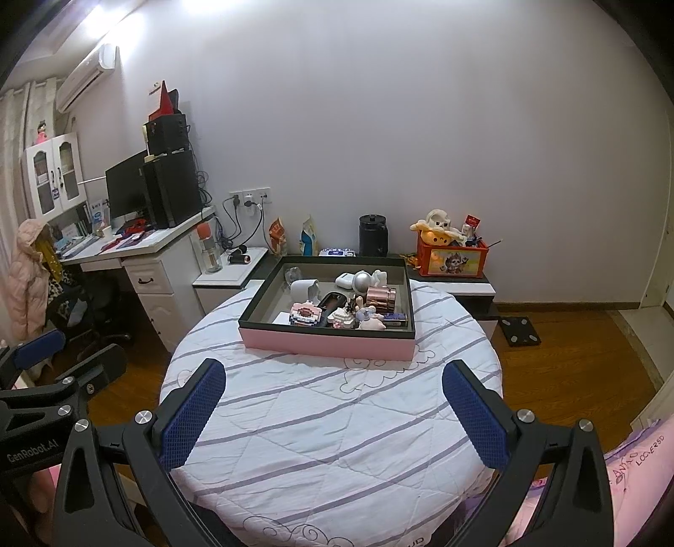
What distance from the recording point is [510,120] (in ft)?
2.86

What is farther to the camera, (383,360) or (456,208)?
(456,208)

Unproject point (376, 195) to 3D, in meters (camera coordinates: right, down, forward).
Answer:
(0.220, -0.466, 1.228)

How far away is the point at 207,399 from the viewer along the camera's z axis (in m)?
0.09

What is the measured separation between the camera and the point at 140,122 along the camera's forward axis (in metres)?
1.03

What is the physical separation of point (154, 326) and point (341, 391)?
4.362 ft

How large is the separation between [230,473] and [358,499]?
15.2 centimetres

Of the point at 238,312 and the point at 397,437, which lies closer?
the point at 397,437

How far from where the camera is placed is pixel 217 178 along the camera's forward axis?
127.0 centimetres

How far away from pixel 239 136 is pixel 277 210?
465mm

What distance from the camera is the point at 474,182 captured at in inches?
43.27

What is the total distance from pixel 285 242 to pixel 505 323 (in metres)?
1.42

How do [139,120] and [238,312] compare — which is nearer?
[238,312]

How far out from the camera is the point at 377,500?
8.10 inches

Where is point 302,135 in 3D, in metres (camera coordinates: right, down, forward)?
(-0.147, -0.750, 1.110)

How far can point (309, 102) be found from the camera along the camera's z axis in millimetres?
1009

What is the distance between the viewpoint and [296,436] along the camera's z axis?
0.933 feet
